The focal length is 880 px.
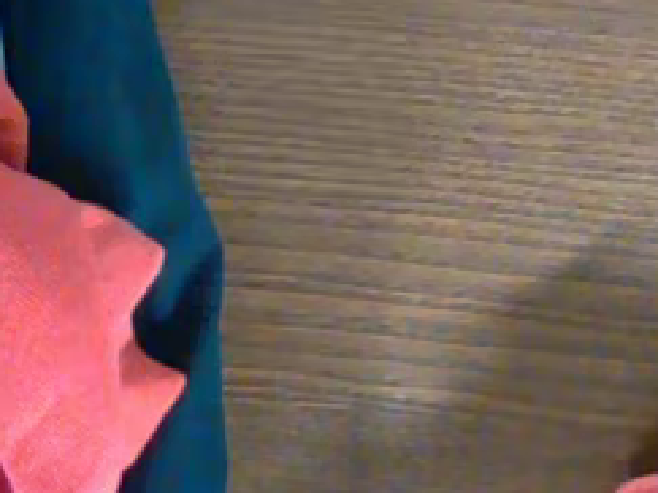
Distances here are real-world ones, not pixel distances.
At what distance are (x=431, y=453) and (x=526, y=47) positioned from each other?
0.100 m

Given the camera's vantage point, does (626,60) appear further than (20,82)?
Yes

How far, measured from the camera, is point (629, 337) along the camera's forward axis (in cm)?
20.9

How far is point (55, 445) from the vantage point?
13.8cm

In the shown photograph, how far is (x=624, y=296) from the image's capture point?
209mm

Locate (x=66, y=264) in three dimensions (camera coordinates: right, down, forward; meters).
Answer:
(-0.042, 0.003, 0.147)

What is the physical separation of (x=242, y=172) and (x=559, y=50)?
81 mm

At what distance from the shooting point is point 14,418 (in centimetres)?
13.8

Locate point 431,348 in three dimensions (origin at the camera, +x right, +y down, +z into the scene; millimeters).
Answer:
(25, 25, 213)

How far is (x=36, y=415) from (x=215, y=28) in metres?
0.111

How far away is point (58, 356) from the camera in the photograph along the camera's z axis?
5.56 inches

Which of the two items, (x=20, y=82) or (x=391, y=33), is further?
(x=391, y=33)

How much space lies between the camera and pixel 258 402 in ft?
0.707

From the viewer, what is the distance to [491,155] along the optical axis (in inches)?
8.34

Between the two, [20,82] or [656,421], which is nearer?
[20,82]

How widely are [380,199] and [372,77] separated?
2.9 centimetres

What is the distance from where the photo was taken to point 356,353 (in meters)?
0.214

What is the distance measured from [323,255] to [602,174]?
7.0 centimetres

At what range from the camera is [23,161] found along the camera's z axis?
6.22 inches

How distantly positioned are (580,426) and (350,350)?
0.196 ft

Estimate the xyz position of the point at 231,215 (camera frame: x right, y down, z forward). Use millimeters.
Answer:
(-23, -7, 216)
